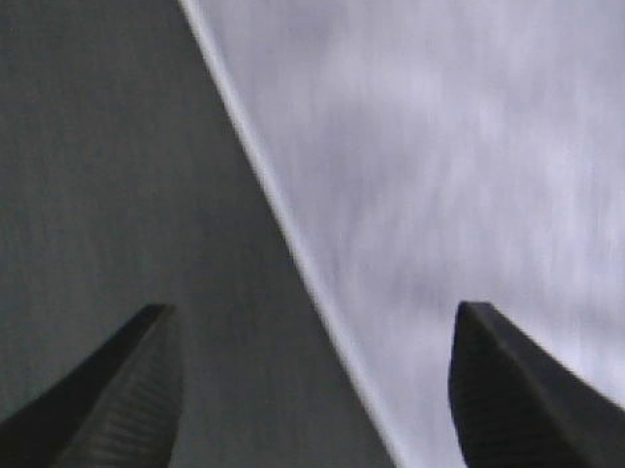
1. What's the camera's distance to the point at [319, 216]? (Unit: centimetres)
~29.2 centimetres
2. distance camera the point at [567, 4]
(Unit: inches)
~12.1 inches
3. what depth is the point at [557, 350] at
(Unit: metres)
~0.304 metres
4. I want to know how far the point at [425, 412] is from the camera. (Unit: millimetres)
~295 millimetres
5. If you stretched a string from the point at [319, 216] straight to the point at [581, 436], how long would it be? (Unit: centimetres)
~21.8 centimetres
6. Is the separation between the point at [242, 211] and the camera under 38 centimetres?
yep
